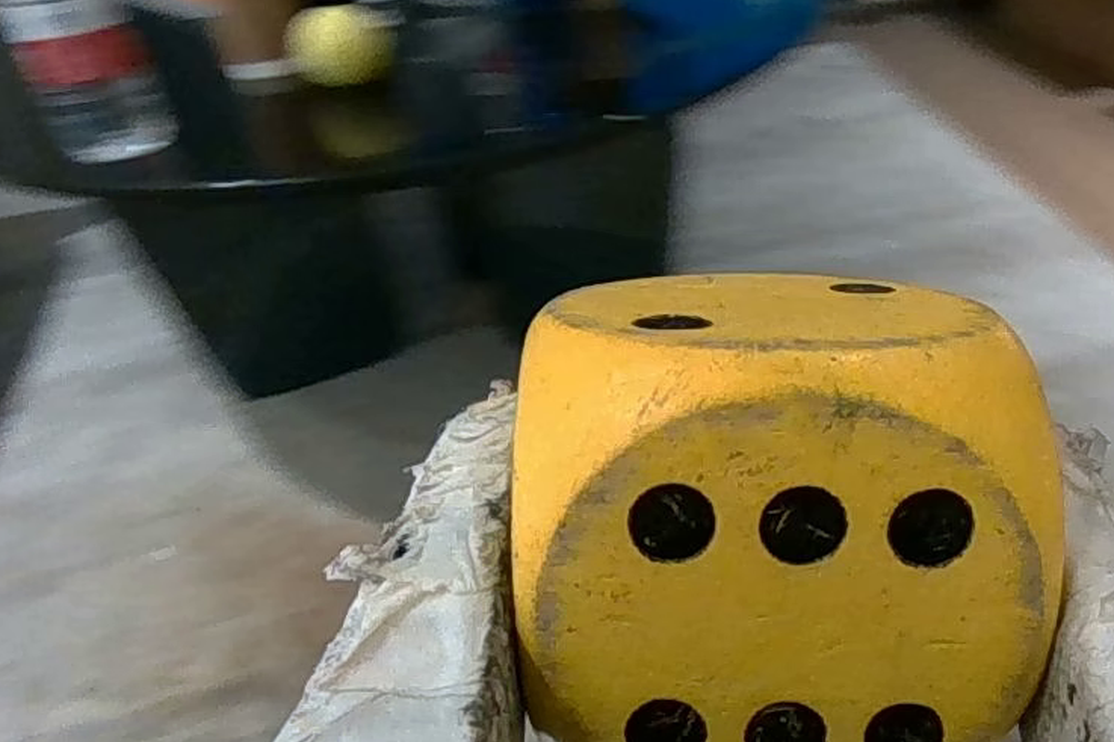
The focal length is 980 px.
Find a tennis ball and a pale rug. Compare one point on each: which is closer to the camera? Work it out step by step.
Tennis ball: at (336, 38), depth ≈ 81.5 cm
Pale rug: at (127, 615), depth ≈ 99.6 cm
Comparison: 81.5 < 99.6
Closer to the camera: tennis ball
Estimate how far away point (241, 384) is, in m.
1.234
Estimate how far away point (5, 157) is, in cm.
78.4
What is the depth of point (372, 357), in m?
1.296
